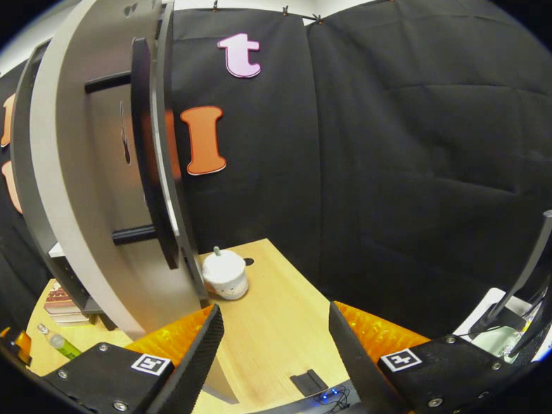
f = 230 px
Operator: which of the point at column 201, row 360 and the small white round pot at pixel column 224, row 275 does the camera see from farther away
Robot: small white round pot at pixel column 224, row 275
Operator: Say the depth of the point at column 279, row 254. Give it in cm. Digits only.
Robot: 85.2
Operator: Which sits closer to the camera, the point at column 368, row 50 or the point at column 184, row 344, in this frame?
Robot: point at column 184, row 344
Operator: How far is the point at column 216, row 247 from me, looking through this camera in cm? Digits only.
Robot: 59.8
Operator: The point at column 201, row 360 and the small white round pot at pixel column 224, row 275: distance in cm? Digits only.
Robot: 51.9
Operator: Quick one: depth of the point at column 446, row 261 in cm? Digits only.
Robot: 55.5
